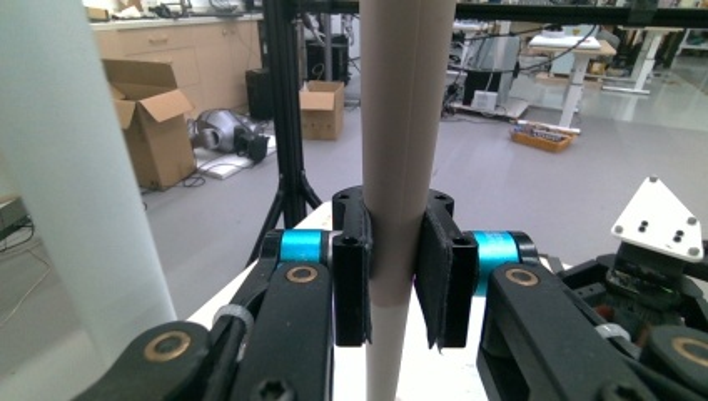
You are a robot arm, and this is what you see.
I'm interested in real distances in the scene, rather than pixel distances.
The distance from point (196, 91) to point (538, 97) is 355 cm.
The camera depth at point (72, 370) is 110 cm.
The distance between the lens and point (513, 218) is 195 cm.
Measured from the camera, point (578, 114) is 365 cm away.
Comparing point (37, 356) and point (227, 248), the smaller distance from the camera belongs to point (37, 356).
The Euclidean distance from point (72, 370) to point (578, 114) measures 428 cm.
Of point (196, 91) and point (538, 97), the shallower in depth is point (196, 91).
